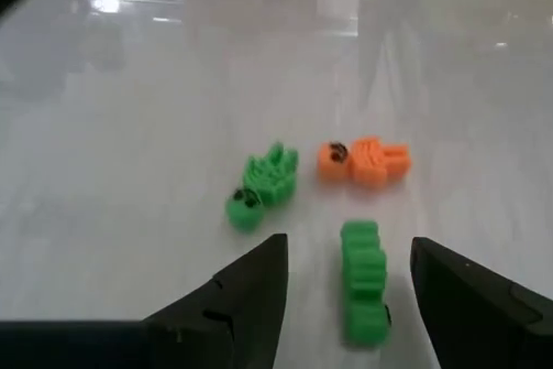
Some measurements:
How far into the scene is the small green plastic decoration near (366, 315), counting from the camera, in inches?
It's about 4.1 inches away.
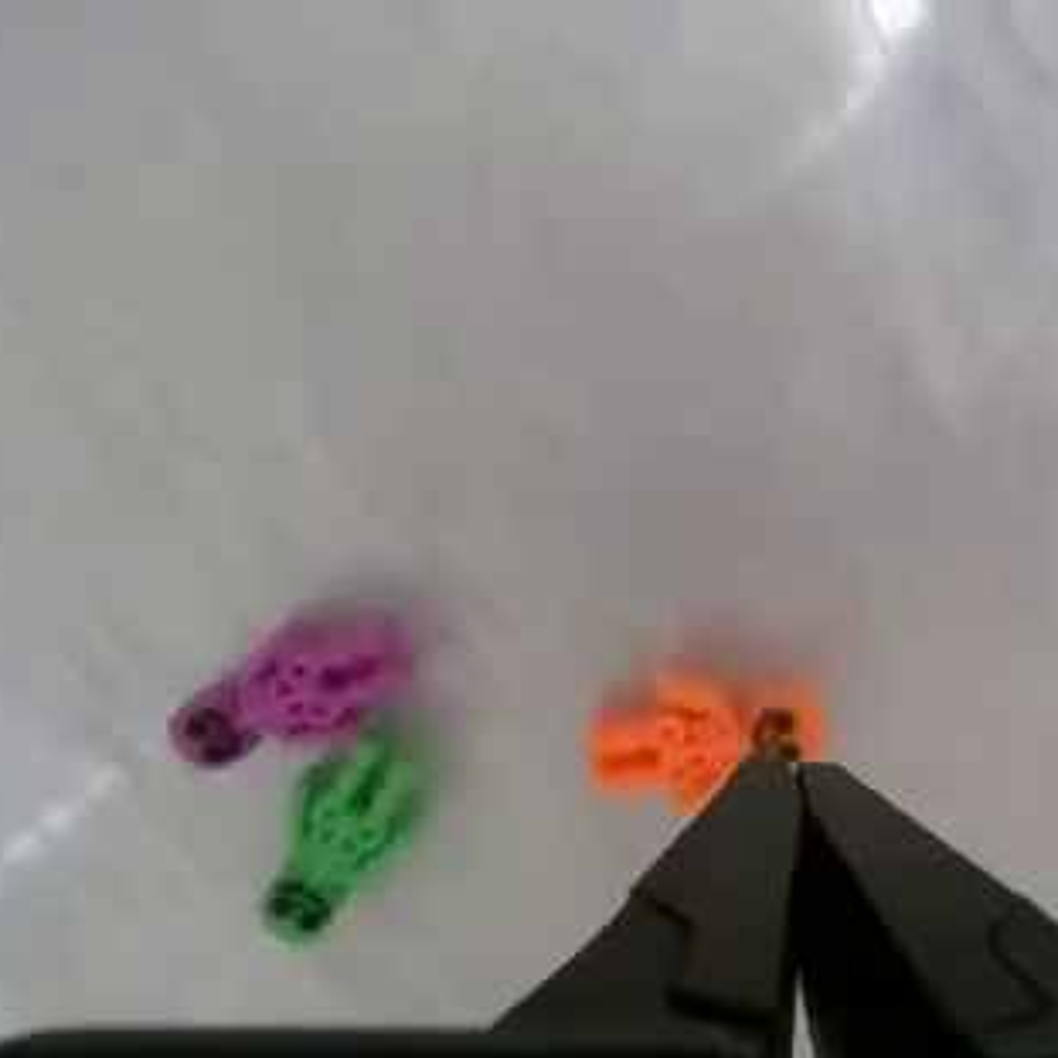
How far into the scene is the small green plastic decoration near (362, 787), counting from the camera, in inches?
It's about 6.2 inches away.
